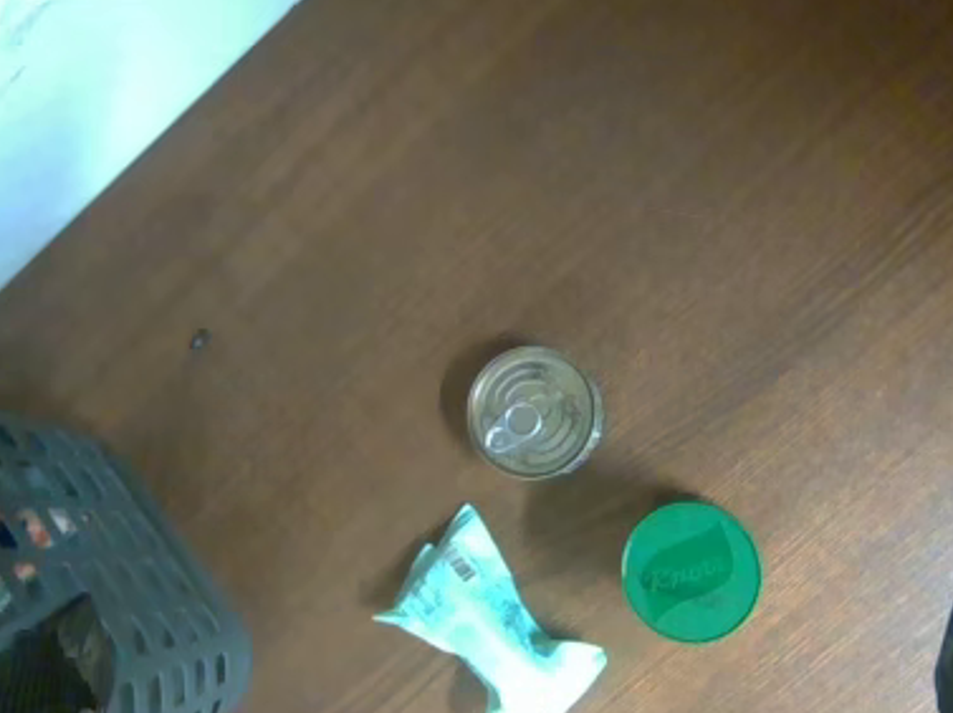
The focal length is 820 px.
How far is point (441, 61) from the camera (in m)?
0.559
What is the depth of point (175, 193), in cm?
58.7
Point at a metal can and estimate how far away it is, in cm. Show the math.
Position in the image: (532, 393)
Edge pixels: (485, 366), (580, 461)
Size in the image = √((580 - 485)² + (461 - 366)²) = 134 px
True size ≈ 7.7 cm
Depth = focal length · true size / size in the image = 820 · 7.7 / 134 = 47.1 cm
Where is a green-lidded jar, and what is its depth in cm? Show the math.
Position in the image: (691, 565)
Edge pixels: (691, 504), (691, 643)
Size in the image = 643 - 504 = 139 px
True size ≈ 6.4 cm
Depth = focal length · true size / size in the image = 820 · 6.4 / 139 = 37.8 cm
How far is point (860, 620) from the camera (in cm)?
44.3
